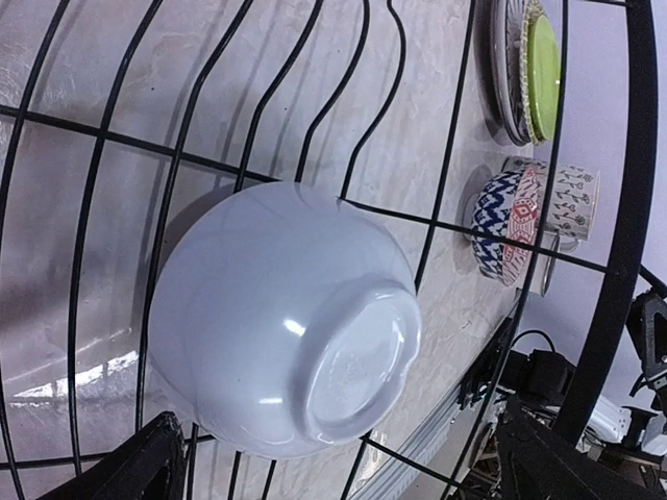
Does a rightward nudge carry the mug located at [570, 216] away from the centre or toward the centre of the image?
Away from the centre.
If you covered the right half of this photo with your hand, would most of the mug still be visible?
No.
